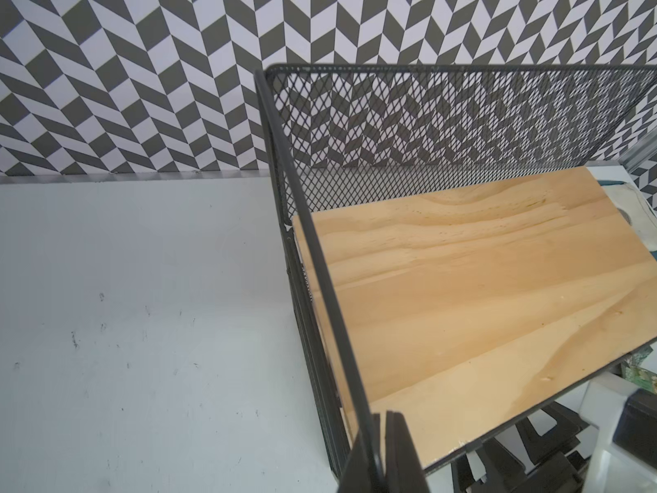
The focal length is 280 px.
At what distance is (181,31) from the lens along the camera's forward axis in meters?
0.30

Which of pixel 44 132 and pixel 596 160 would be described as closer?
pixel 44 132

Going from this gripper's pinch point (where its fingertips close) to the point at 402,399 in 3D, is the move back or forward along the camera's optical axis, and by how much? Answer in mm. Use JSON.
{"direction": "forward", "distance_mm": 52}

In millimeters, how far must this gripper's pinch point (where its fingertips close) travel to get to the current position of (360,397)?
18

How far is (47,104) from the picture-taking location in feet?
1.12

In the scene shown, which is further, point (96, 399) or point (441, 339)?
point (96, 399)

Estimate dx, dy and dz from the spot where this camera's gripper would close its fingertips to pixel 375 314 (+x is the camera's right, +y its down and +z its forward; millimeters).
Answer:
(17, -15, 70)

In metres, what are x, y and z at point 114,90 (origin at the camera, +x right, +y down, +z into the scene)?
(-0.230, -0.159, 0.338)

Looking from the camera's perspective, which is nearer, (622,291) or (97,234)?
(622,291)

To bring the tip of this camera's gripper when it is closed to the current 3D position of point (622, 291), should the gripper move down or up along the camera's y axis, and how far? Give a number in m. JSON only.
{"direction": "up", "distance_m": 0.023}

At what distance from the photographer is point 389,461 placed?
6.5cm

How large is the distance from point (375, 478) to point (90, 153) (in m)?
0.48

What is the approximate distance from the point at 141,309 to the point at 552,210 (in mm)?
413

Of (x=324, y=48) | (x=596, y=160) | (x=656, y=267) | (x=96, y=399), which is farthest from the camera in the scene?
(x=596, y=160)

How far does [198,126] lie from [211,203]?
9.4 centimetres

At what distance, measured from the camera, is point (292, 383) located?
0.29m

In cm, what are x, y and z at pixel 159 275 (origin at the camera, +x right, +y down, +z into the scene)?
(-19.1, 3.2, 34.1)

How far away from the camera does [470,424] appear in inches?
5.50

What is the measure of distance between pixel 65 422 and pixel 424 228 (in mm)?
353

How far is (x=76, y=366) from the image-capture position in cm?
29.3

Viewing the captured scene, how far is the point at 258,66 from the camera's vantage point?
336 mm

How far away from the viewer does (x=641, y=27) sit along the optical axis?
0.34 m

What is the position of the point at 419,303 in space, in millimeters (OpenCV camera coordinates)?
(58, 34, 166)

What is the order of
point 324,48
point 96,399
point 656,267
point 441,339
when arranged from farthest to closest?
point 324,48 > point 96,399 > point 656,267 > point 441,339

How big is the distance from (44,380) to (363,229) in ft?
1.09

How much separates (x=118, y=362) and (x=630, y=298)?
0.45 meters

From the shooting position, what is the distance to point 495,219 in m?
0.20
